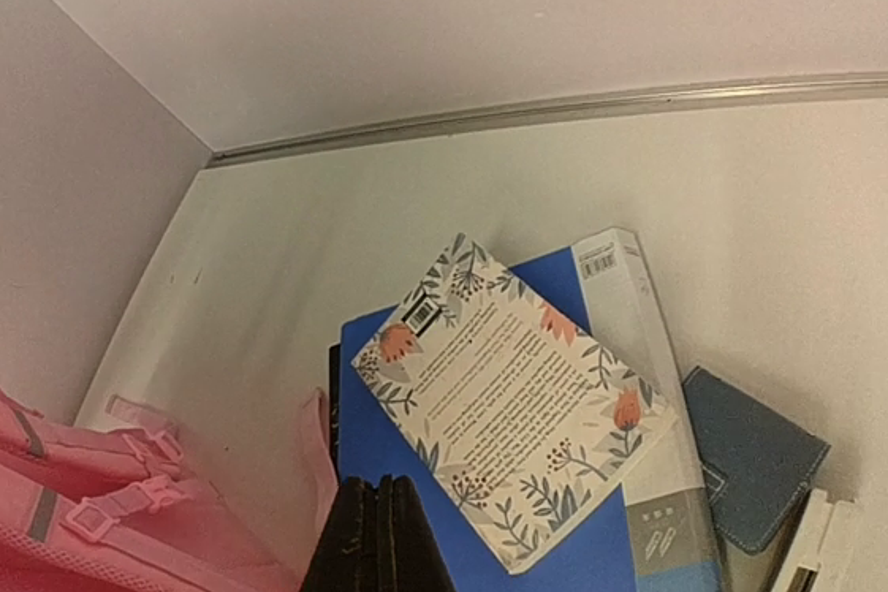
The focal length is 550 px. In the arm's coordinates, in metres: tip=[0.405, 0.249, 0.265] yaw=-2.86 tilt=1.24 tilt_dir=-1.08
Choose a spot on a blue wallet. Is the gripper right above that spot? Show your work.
Blue wallet: at (758, 458)
Where the gripper would land: (609, 555)
Error right in the picture ≈ 0.095 m
Error up in the picture ≈ 0.034 m
Picture right, in the arm's axes = (cos(yaw), sin(yaw)) = (cos(-2.86), sin(-2.86)) = (-0.961, -0.278)
Picture up, in the arm's axes = (-sin(yaw), cos(yaw)) = (0.278, -0.961)
Move = error right × picture right + error up × picture up = 0.095 × (-0.961, -0.278) + 0.034 × (0.278, -0.961) = (-0.082, -0.059) m
Goal = tip + move = (0.405, 0.249) + (-0.082, -0.059) = (0.323, 0.190) m
Length of the move = √((-0.082)² + (-0.059)²) = 0.101 m
Lined up (within 0.02 m)? 0.101 ≥ 0.02, so no
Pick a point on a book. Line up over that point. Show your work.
Book: at (496, 387)
Where the gripper would land: (609, 555)
Error right in the picture ≈ -0.049 m
Error up in the picture ≈ 0.113 m
Picture right, in the arm's axes = (cos(yaw), sin(yaw)) = (cos(-2.86), sin(-2.86)) = (-0.961, -0.278)
Picture up, in the arm's axes = (-sin(yaw), cos(yaw)) = (0.278, -0.961)
Move = error right × picture right + error up × picture up = -0.049 × (-0.961, -0.278) + 0.113 × (0.278, -0.961) = (0.079, -0.095) m
Goal = tip + move = (0.405, 0.249) + (0.079, -0.095) = (0.484, 0.154) m
Length of the move = √(0.079² + (-0.095)²) = 0.124 m
Lined up before the move (within 0.02 m)? 0.124 ≥ 0.02, so no
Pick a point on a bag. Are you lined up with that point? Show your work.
Bag: at (16, 505)
Where the gripper would land: (609, 555)
Error right in the picture ≈ -0.266 m
Error up in the picture ≈ 0.008 m
Picture right, in the arm's axes = (cos(yaw), sin(yaw)) = (cos(-2.86), sin(-2.86)) = (-0.961, -0.278)
Picture up, in the arm's axes = (-sin(yaw), cos(yaw)) = (0.278, -0.961)
Move = error right × picture right + error up × picture up = -0.266 × (-0.961, -0.278) + 0.008 × (0.278, -0.961) = (0.258, 0.066) m
Goal = tip + move = (0.405, 0.249) + (0.258, 0.066) = (0.663, 0.315) m
Length of the move = √(0.258² + 0.066²) = 0.266 m
Lined up (within 0.02 m)? 0.266 ≥ 0.02, so no
